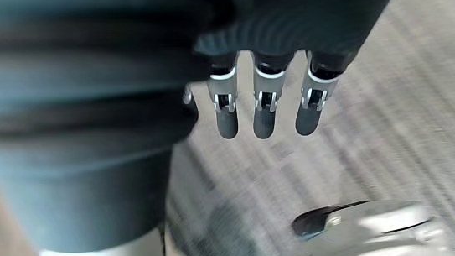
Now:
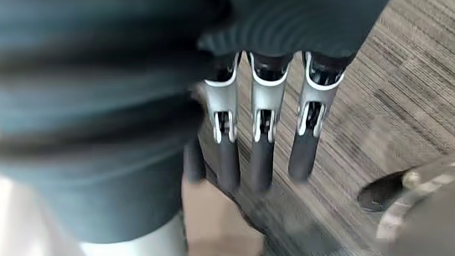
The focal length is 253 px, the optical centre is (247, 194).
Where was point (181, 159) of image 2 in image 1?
on the gripper
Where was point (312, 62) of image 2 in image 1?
on the gripper
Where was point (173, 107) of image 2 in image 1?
on the gripper
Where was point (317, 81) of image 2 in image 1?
on the gripper
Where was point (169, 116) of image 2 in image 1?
on the gripper
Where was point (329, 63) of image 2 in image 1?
on the gripper
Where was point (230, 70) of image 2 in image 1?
on the gripper
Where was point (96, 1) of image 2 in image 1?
on the gripper
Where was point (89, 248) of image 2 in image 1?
on the gripper
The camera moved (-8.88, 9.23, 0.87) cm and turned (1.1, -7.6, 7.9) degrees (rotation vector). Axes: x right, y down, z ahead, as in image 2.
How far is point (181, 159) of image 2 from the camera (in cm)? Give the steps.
Same point in image 1: it moves with the camera, so can't triangulate
Depth ≈ 7.2 cm
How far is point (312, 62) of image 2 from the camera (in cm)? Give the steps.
Same point in image 1: it moves with the camera, so can't triangulate
Depth ≈ 10.3 cm
